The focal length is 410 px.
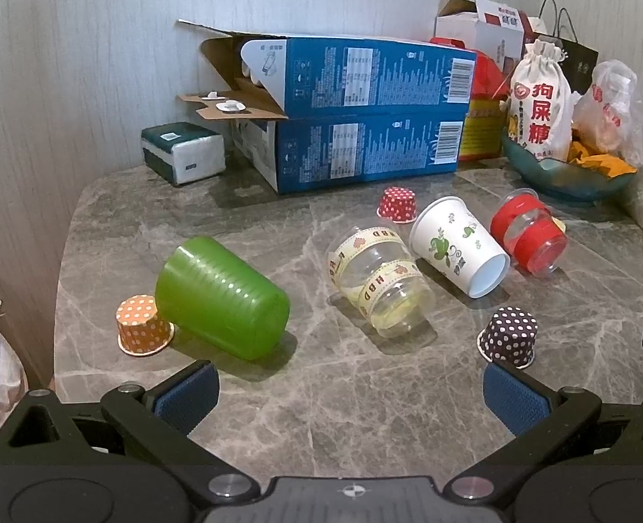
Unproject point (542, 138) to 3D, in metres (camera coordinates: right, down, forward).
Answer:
(0.319, -0.182, 0.517)

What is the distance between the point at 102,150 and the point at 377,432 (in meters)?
0.625

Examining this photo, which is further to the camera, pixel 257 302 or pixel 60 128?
pixel 60 128

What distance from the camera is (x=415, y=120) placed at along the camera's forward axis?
55.9 centimetres

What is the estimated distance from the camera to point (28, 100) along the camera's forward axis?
0.500 meters

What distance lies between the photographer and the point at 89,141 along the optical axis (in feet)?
1.939

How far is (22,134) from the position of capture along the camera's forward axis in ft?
1.709

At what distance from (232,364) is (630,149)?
63.7 cm

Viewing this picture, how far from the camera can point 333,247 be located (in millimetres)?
420

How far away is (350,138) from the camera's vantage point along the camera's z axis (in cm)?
53.2

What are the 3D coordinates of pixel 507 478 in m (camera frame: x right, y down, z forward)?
(0.031, 0.037, 0.058)

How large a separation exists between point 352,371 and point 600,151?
546 millimetres

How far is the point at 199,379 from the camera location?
0.404 feet

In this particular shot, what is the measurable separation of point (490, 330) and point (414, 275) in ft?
0.244

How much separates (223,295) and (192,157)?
0.355m

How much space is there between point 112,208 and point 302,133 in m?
0.278

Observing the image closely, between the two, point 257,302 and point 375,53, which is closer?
point 257,302

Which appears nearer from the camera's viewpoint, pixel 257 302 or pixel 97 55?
pixel 257 302

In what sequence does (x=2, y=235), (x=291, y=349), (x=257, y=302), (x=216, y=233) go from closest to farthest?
(x=257, y=302) < (x=291, y=349) < (x=216, y=233) < (x=2, y=235)

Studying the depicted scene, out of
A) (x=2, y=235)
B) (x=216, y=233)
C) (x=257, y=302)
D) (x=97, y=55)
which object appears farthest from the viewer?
(x=2, y=235)

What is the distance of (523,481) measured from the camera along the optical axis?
5.7 cm

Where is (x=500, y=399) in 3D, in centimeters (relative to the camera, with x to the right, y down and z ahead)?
(5.9, 4.5, 12.1)

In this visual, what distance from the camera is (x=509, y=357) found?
282 mm
